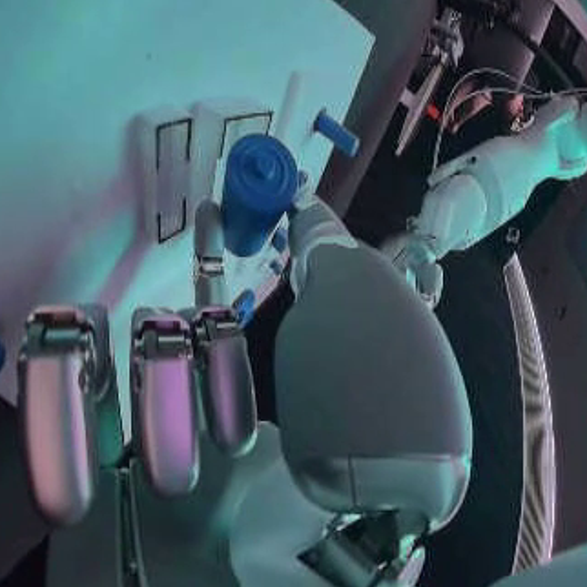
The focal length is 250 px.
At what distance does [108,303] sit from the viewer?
0.394 ft

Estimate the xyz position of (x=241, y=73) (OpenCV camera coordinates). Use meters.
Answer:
(-0.026, -0.098, 0.113)

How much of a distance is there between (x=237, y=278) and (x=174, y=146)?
0.653 feet

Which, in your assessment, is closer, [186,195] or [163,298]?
[186,195]

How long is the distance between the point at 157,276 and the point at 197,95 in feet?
0.322

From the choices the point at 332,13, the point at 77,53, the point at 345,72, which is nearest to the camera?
the point at 77,53

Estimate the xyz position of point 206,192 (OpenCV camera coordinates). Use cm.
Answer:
(-4.8, -4.6, 12.8)

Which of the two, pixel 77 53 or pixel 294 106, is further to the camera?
pixel 294 106

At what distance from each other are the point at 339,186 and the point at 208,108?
42.9cm

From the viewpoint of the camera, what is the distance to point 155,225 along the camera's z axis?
0.111 m

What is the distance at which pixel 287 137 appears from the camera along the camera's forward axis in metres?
0.189

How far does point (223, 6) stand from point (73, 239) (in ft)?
0.365

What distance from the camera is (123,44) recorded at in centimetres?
5.7

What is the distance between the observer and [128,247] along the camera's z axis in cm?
11.4

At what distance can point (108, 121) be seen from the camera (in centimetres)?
6.9

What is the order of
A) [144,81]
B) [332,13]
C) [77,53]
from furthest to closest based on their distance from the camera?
[332,13]
[144,81]
[77,53]

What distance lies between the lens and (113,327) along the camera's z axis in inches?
5.29

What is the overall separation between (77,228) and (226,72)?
3.84 inches

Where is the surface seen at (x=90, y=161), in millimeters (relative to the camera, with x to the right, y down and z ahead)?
(-80, -43, 71)

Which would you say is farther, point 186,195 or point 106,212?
point 186,195

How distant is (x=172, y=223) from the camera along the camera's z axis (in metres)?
0.120

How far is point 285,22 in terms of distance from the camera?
0.115 m

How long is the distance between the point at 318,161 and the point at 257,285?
0.575 feet
